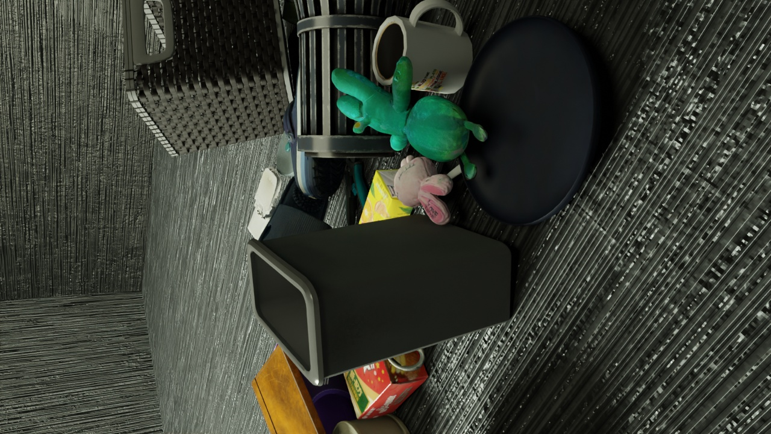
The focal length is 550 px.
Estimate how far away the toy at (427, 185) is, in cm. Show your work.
Opposite edges: (393, 179), (450, 214)
Real size ≈ 7.7 cm
Apparent size = √((450 − 393)² + (214 − 179)²) = 67 px
Depth = focal length × real size ÷ apparent size = 550 × 7.7 ÷ 67 = 63.2 cm
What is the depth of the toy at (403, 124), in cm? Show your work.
Opposite edges: (331, 73), (484, 141)
Real size ≈ 18.1 cm
Apparent size = √((484 − 331)² + (141 − 73)²) = 167 px
Depth = focal length × real size ÷ apparent size = 550 × 18.1 ÷ 167 = 59.6 cm
